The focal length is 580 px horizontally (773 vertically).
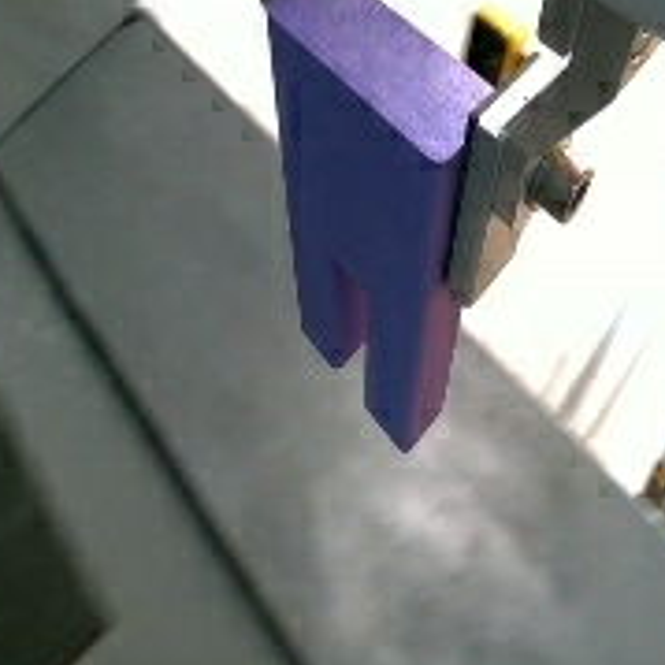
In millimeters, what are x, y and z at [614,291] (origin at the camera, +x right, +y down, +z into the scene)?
(208, -23, 421)

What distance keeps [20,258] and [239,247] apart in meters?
0.150

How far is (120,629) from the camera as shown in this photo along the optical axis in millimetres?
241

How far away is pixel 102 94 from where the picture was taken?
519 mm

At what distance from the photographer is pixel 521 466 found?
35.5cm

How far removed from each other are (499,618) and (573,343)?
0.189m

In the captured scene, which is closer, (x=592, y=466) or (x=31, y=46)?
(x=592, y=466)

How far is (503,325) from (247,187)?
230 millimetres

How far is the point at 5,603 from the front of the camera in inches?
7.40

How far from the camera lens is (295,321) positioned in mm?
399

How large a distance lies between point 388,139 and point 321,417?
0.255 m

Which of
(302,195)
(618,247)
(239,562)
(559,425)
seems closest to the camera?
(302,195)

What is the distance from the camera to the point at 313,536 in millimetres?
321

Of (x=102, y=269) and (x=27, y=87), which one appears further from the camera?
(x=27, y=87)

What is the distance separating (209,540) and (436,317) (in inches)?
8.74

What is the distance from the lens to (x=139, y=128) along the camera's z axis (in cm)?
49.8

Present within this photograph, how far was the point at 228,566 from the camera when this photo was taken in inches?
12.50

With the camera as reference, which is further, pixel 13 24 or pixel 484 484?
pixel 13 24

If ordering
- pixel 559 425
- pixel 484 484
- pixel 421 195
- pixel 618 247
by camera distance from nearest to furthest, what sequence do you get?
pixel 421 195
pixel 484 484
pixel 559 425
pixel 618 247

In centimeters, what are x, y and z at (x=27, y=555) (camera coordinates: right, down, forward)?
(-10.0, 5.5, 19.5)

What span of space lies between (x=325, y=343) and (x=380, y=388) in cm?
2.6

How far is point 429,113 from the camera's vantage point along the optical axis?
0.113m

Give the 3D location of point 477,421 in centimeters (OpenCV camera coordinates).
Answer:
(9.2, 4.2, 36.9)
